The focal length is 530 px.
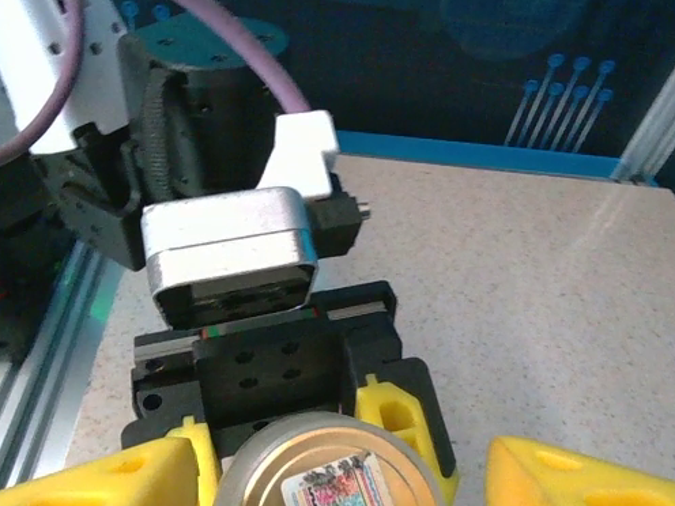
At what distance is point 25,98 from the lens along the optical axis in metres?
0.244

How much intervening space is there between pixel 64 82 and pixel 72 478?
213 mm

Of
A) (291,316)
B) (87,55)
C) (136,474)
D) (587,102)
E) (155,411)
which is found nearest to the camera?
(136,474)

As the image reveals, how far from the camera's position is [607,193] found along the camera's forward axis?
73.0 centimetres

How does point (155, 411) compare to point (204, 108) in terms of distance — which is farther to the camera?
point (204, 108)

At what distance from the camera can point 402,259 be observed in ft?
1.886

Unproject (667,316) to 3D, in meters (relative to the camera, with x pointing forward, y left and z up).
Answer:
(0.575, -0.358, -0.069)

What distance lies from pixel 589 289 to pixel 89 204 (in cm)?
52.1

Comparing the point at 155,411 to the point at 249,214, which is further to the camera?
the point at 155,411

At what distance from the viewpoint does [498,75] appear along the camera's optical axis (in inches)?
28.14

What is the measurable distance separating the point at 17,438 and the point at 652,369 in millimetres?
560

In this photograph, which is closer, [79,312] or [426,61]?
[79,312]

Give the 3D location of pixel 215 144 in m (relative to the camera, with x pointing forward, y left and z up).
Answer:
(0.206, 0.047, 0.042)

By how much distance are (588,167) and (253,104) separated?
2.382 ft

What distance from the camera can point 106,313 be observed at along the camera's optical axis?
1.536 ft

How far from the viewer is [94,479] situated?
0.073 meters

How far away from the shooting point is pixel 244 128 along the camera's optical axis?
8.03 inches

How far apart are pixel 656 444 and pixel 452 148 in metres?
0.456

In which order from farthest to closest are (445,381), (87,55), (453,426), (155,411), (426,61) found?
(426,61) > (445,381) > (453,426) > (87,55) > (155,411)

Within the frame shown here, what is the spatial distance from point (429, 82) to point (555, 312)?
347mm

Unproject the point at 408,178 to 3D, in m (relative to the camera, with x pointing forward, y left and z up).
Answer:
(0.683, -0.091, 0.094)

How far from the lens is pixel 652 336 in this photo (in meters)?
0.550

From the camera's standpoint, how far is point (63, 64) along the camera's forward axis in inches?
9.26
